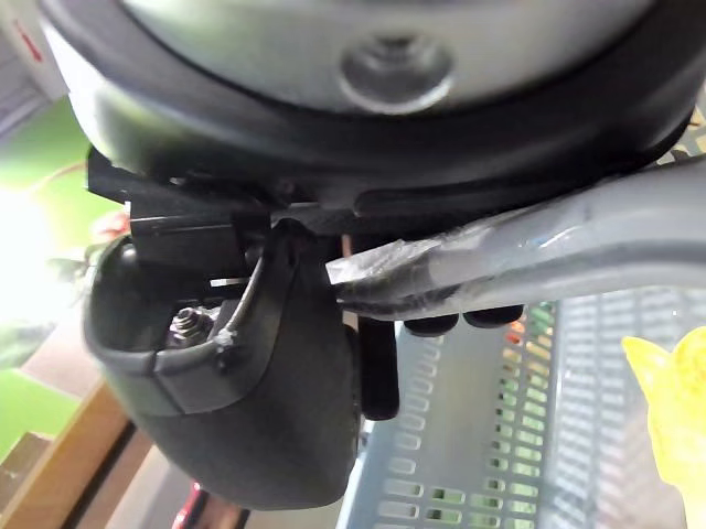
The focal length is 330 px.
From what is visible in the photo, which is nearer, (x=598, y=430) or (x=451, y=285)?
(x=451, y=285)

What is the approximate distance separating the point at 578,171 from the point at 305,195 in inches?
1.86

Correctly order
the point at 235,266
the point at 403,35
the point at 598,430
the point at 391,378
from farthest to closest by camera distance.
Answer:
1. the point at 598,430
2. the point at 391,378
3. the point at 235,266
4. the point at 403,35

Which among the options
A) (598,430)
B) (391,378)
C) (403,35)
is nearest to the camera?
(403,35)

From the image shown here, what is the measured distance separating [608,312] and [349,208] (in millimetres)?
288

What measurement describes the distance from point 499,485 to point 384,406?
0.212 metres

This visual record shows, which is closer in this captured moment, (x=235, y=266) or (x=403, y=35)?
(x=403, y=35)

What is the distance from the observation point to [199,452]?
60mm

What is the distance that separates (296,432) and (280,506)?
28mm

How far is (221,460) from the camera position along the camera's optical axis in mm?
62

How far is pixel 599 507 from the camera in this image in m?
0.230

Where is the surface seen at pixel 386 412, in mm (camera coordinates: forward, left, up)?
(114, -9, -50)

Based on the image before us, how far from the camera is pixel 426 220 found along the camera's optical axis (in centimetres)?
6.9

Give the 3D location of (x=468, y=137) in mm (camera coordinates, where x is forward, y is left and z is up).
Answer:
(52, -17, 20)

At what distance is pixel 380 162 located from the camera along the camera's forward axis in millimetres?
53

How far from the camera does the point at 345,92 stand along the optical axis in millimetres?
47

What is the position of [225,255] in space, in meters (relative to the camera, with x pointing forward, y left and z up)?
(0.061, 0.025, 0.002)

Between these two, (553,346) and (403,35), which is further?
(553,346)

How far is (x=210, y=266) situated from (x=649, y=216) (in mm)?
72

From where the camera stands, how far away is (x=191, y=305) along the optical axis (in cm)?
6.6

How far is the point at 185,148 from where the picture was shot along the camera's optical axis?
0.167 feet

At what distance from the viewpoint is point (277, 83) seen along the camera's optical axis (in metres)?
0.046

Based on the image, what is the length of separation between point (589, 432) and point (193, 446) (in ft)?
0.992
